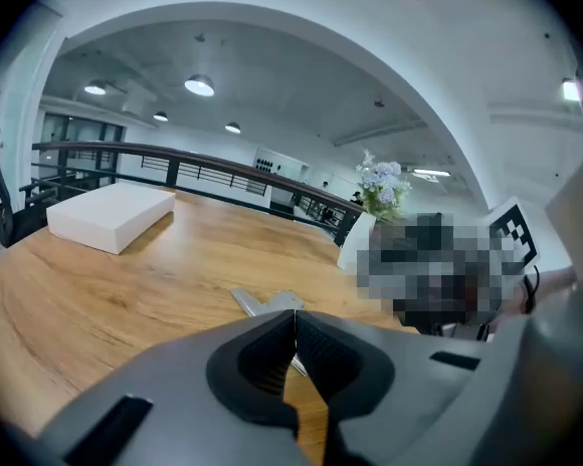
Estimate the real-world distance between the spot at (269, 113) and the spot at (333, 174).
3.673 meters

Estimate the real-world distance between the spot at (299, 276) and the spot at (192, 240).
0.291 meters

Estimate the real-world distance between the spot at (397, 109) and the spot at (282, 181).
3.675 meters

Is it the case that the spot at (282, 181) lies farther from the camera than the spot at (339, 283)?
yes

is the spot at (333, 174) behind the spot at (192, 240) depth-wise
yes

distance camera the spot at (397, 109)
2.381 meters

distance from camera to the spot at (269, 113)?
4.811 meters

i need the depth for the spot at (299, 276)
0.378 meters

